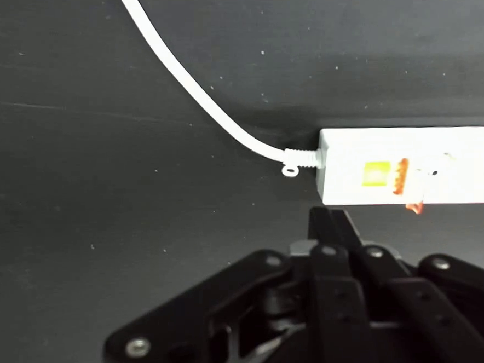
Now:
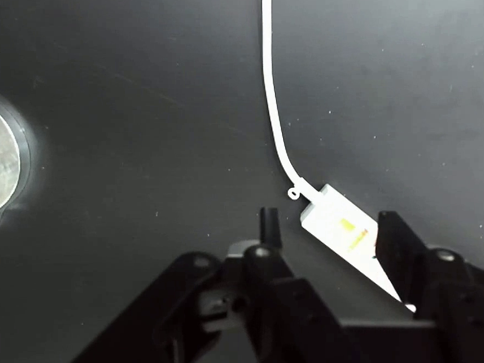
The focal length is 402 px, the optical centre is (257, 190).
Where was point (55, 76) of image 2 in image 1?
out of view
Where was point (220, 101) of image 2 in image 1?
[105, 89]
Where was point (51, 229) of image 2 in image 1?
out of view
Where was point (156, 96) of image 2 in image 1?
[16, 111]
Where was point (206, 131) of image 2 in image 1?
[105, 135]
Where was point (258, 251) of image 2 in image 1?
on the gripper
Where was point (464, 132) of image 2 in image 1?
[466, 17]
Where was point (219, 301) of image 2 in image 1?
on the gripper
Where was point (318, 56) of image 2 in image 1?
out of view
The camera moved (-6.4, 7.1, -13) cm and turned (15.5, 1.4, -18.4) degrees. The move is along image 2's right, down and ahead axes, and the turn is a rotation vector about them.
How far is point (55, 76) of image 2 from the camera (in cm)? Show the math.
Match in image 1: out of view, so can't triangulate
Depth ≈ 44.8 cm
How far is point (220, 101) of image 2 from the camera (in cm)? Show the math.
Match in image 1: (105, 89)
Lens distortion: small
With the camera's turn undone = (105, 89) rotated by (-15.5, -1.4, 18.4) degrees = (122, 155)
Disparity in x = 122 - 220 = -98 px
Pixels from centre = 122 - 257 = -135 px
Depth = (focal length * move right - pixels from centre * move ahead) / disparity = (402 * (-6.4) - (-135) * (-13)) / (-98) = (-2572.8 - 1755) / (-98) = -4327.8 / (-98) = 44.2 cm
